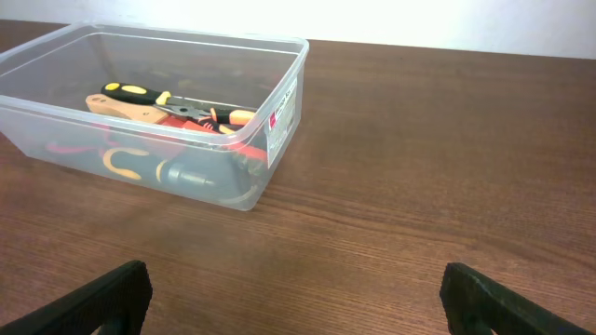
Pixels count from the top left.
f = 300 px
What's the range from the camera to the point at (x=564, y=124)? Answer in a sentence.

In this image, the depth of the point at (x=564, y=124) is roughly 371 millimeters.

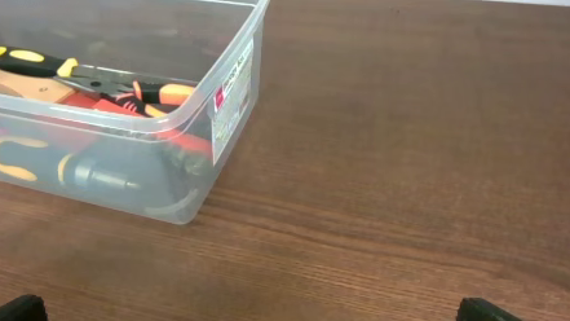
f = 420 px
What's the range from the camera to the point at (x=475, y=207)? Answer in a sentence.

In this image, the depth of the point at (x=475, y=207) is roughly 302 millimeters.

